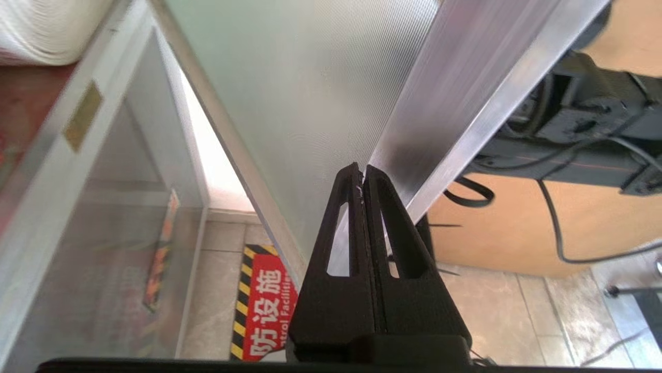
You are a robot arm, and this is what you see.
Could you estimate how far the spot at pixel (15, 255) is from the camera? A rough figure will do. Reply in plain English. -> The depth is 32 cm.
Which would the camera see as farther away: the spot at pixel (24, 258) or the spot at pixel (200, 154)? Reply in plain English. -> The spot at pixel (200, 154) is further.
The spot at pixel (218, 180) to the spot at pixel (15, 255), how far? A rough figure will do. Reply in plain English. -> roughly 73 cm
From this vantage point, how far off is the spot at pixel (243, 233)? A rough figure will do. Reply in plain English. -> It's roughly 123 cm from the lens.
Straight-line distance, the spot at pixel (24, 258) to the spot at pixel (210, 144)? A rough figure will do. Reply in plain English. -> My estimate is 62 cm.
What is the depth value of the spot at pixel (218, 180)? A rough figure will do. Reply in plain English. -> About 104 cm from the camera.
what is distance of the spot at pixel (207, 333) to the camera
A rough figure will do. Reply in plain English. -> It's about 102 cm away.
